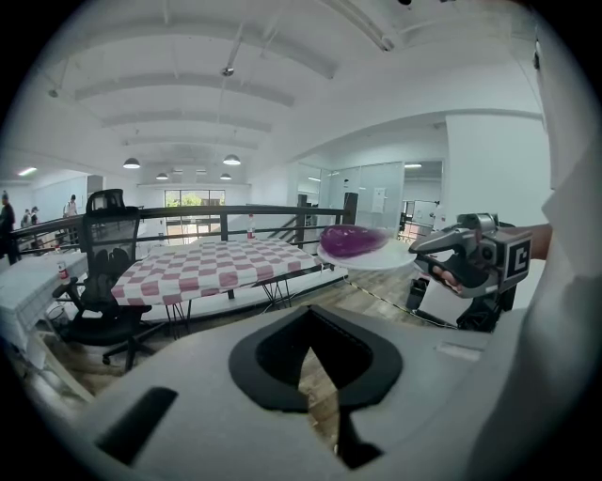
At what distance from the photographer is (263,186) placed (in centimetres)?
514.4

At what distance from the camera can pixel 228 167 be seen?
521.7 centimetres

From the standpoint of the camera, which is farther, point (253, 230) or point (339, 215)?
point (339, 215)

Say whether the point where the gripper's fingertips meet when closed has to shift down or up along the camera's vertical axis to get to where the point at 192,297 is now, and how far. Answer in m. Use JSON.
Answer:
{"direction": "down", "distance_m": 0.210}

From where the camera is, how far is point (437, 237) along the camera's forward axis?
0.179 metres

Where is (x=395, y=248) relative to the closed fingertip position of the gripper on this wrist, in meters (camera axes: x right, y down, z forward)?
(0.152, -0.038, 0.119)

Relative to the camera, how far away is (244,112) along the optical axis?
3.032 metres

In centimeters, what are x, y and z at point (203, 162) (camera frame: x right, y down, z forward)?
(-418.1, -316.5, 471.2)

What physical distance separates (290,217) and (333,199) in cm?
234.8

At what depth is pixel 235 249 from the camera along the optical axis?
0.949m

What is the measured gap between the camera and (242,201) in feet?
20.069

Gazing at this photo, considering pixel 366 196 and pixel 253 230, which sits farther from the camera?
pixel 366 196

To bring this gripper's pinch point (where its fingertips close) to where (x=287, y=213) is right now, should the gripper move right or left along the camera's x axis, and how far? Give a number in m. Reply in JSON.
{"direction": "left", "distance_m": 0.200}

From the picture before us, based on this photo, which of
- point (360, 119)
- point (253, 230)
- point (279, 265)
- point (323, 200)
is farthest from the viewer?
point (323, 200)

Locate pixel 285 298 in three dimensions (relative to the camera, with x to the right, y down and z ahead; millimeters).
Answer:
(-229, 679, 1567)

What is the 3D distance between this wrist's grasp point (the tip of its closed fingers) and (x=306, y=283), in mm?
1818

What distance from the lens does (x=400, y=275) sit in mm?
2326

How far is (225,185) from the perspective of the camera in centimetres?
570.7

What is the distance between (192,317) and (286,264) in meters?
1.162

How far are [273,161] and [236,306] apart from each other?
4229mm

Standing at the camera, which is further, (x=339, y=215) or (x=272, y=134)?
(x=272, y=134)

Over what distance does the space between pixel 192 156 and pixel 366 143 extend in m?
6.090

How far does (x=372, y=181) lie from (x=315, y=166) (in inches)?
75.75

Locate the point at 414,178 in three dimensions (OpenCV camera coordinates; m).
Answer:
(3.914, -2.224, 4.154)

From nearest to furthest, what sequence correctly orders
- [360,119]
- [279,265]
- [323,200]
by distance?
1. [279,265]
2. [360,119]
3. [323,200]

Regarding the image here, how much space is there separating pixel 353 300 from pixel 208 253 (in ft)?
5.384

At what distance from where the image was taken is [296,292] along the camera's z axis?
1681mm
